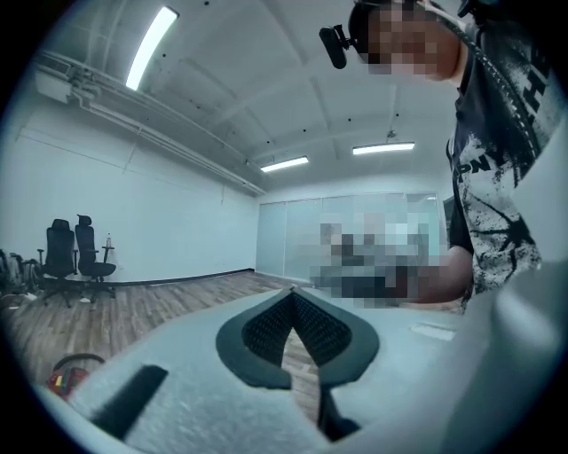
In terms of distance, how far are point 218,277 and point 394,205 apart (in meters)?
5.001

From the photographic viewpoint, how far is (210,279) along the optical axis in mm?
3027

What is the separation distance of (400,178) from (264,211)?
4.292 meters

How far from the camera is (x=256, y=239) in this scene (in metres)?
4.626

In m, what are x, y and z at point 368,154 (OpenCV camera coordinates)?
(2.299, -2.002, 3.239)

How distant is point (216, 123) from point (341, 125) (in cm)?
305.6

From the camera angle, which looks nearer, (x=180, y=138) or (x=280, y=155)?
(x=180, y=138)

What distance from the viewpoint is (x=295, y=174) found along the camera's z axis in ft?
13.955

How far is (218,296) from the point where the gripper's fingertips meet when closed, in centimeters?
277.0

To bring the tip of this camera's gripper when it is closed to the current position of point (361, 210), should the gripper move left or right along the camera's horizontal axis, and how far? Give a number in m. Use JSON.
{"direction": "right", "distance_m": 1.902}

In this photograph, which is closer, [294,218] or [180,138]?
[180,138]

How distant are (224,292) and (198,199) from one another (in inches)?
91.81

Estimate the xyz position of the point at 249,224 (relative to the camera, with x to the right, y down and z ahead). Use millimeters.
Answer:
(-1329, 2, 4561)

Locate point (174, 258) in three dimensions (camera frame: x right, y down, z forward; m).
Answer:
(-2.554, 0.762, 2.442)

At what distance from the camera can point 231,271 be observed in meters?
3.806

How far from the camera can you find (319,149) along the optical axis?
3.446 m

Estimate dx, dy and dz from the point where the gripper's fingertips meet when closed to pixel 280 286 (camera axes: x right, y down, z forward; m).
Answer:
(-0.210, 1.511, 3.073)

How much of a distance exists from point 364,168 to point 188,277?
536.3cm

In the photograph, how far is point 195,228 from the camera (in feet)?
9.694

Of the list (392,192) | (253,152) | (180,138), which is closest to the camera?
(180,138)

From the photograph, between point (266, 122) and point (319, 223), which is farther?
point (319, 223)

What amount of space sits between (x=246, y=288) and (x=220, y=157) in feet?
11.642

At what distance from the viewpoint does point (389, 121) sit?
6.931ft

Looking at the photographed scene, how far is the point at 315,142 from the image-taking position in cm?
296.8

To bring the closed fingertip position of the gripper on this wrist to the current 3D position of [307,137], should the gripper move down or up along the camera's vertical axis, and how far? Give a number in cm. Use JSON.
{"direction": "up", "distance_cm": 221.5}

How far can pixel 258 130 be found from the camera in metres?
3.027

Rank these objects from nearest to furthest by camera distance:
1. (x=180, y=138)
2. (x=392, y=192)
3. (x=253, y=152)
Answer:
1. (x=180, y=138)
2. (x=392, y=192)
3. (x=253, y=152)
